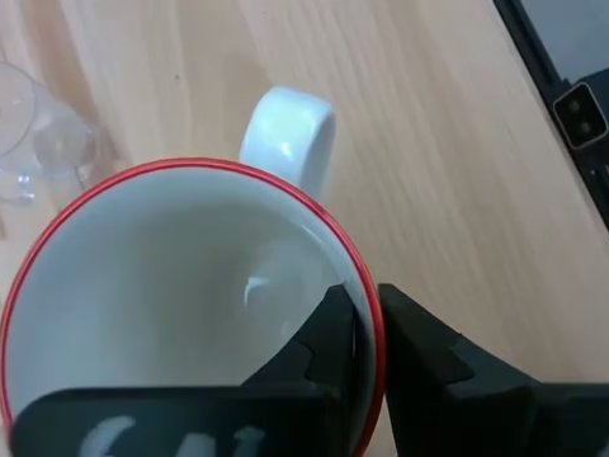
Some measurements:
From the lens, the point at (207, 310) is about 14.0 cm away.
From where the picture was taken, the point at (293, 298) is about 13.8 cm away.
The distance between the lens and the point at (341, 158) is 19.7 cm.
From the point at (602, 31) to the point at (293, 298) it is 145.9 cm.
